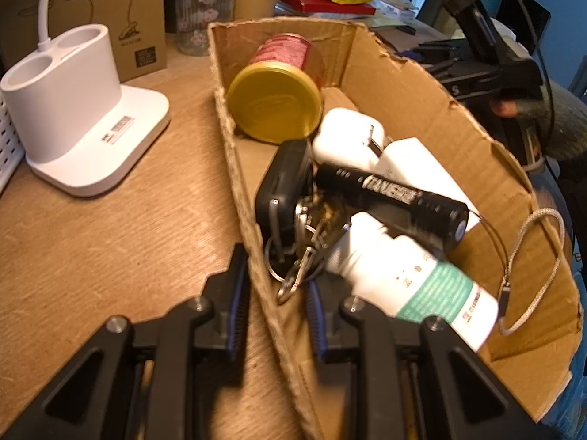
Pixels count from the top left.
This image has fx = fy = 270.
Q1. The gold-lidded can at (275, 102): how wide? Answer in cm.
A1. It measures about 5.3 cm.

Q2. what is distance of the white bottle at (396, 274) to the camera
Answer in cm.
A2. It's about 8.8 cm away.

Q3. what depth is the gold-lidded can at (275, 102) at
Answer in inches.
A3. Roughly 6.0 in.

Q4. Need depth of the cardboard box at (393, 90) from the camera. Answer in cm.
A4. About 16.9 cm.

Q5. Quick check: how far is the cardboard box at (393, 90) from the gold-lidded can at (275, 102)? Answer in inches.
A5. That's roughly 3.4 in.

